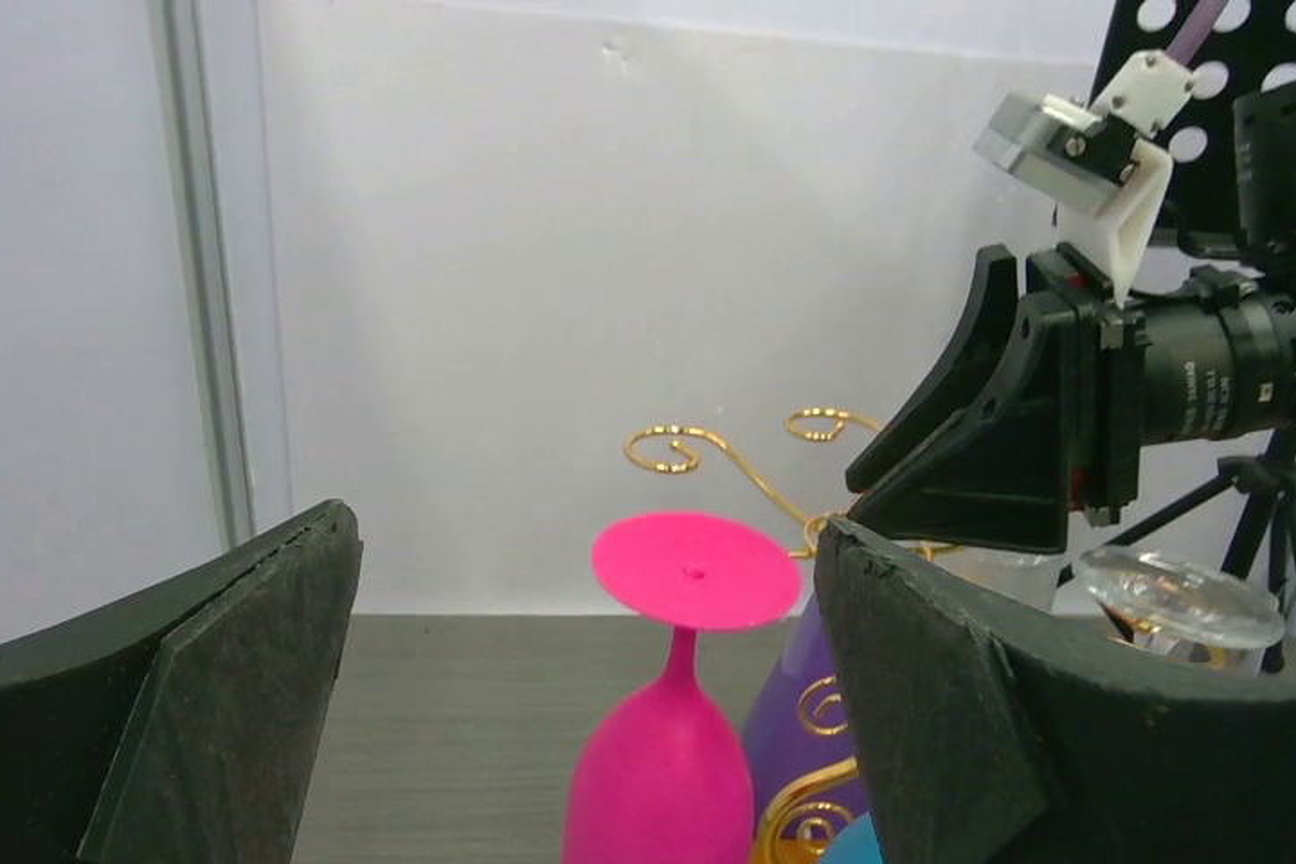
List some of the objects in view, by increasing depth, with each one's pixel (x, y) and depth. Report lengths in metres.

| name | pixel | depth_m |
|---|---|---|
| clear wine glass | [1176, 607] | 0.283 |
| pink wine glass | [665, 778] | 0.285 |

